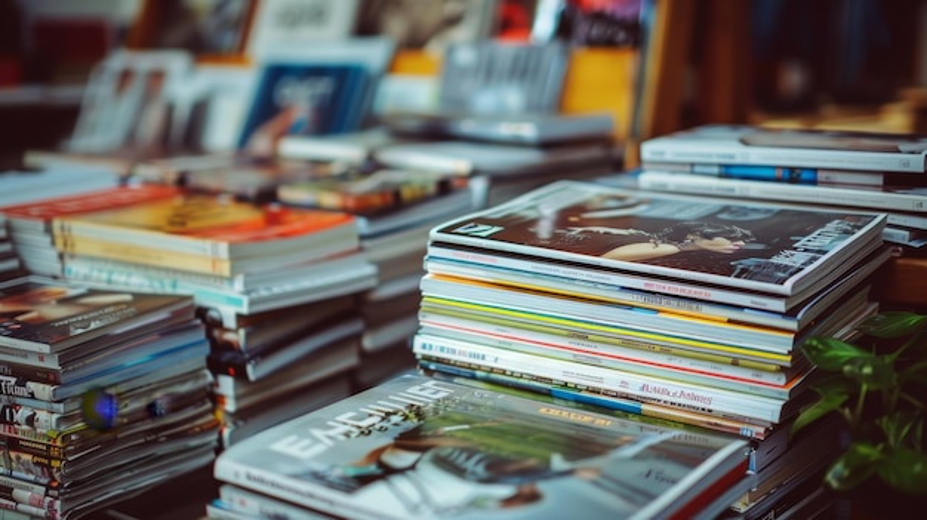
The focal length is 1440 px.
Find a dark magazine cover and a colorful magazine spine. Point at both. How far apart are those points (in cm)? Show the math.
Dark magazine cover: pixel (670, 234), depth ≈ 107.2 cm
Colorful magazine spine: pixel (613, 380), depth ≈ 102.9 cm
Offset in the image plane ≈ 11.5 cm
Depth offset = 107.2 - 102.9 = 4.3 cm
Straight-line distance = sqrt(offset in the image plane^2 + depth offset^2) = sqrt(11.5^2 + 4.3^2) = 12.3 cm
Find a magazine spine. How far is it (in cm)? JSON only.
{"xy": [621, 363], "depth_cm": 102.9}
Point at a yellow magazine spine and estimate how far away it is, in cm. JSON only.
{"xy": [609, 335], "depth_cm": 102.6}
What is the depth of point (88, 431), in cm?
108.8
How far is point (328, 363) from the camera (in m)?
1.285
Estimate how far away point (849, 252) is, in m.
1.022
